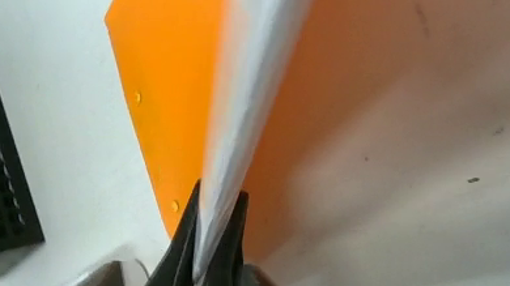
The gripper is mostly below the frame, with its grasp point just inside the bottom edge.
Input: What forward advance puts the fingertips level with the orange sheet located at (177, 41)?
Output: 9 inches.
